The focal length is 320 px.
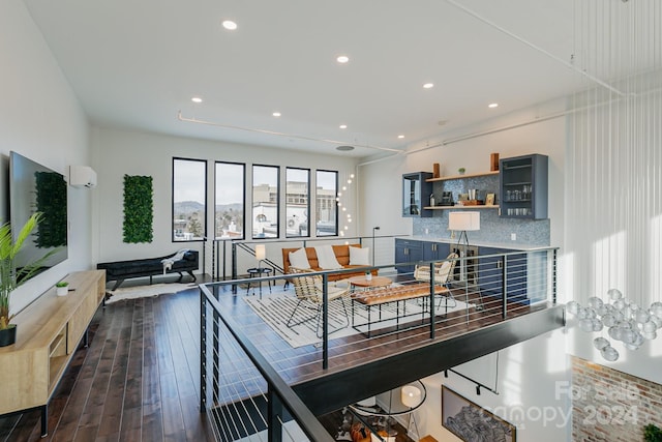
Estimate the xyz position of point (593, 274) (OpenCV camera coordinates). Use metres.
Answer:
(3.74, 0.77, 4.55)

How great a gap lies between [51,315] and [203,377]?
1506 millimetres

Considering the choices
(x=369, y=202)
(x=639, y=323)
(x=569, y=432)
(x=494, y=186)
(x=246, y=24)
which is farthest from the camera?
(x=369, y=202)

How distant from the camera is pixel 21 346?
2135mm

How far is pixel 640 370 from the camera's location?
13.0 feet

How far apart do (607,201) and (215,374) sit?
17.3 ft

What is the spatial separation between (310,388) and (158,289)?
4827 mm

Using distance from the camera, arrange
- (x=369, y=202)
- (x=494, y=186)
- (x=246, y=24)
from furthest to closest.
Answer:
(x=369, y=202) > (x=494, y=186) > (x=246, y=24)

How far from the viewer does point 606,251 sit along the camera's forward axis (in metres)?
4.36

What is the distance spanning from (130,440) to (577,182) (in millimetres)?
6016

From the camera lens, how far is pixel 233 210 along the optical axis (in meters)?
8.28

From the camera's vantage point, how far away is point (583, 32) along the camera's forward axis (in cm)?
322

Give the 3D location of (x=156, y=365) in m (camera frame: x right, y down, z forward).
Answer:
(-1.76, 1.46, 3.23)

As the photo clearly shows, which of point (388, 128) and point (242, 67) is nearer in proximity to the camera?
point (242, 67)

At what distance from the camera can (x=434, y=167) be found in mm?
7051

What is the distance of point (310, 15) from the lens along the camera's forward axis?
2.97m

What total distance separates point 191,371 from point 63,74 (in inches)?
163

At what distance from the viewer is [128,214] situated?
7012mm

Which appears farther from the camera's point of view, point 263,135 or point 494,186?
point 263,135

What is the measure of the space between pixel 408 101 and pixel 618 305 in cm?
386

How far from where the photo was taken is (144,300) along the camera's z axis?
566cm

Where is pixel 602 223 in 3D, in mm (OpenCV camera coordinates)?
(3793, 29, 4461)

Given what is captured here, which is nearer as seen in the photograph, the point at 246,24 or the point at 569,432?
the point at 246,24
